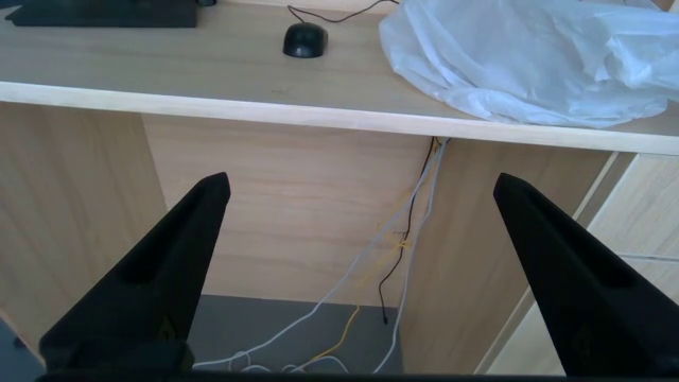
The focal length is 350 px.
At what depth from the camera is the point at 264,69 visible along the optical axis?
1.170 feet

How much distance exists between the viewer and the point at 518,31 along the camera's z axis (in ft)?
0.880

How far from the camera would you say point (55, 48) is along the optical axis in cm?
38.1

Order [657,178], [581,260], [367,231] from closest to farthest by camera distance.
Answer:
[581,260] < [657,178] < [367,231]

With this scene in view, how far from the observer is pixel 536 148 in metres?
0.443

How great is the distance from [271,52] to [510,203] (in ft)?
1.171

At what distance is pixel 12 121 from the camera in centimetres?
47.4

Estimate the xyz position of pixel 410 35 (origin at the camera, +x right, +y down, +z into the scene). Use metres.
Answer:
(0.072, -0.165, 0.351)

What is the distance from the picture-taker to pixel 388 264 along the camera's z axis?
102.4 cm

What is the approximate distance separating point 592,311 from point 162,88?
33.7 centimetres

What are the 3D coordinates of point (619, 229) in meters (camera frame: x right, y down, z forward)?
(0.302, 0.035, 0.370)

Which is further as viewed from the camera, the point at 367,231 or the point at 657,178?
the point at 367,231

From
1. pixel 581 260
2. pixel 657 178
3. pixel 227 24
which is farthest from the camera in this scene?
pixel 227 24

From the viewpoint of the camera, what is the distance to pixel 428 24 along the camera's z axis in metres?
0.334

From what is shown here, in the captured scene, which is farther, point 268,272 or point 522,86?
point 268,272

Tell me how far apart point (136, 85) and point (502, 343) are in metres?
0.567

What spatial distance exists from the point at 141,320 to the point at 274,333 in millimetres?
1084

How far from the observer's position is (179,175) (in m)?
0.853

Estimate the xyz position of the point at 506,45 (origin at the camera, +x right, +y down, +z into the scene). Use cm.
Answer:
(13.5, -12.3, 27.6)

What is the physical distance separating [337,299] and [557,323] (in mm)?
1094

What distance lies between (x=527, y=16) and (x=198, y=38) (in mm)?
372

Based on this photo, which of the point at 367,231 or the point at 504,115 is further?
the point at 367,231

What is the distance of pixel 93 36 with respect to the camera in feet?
1.406
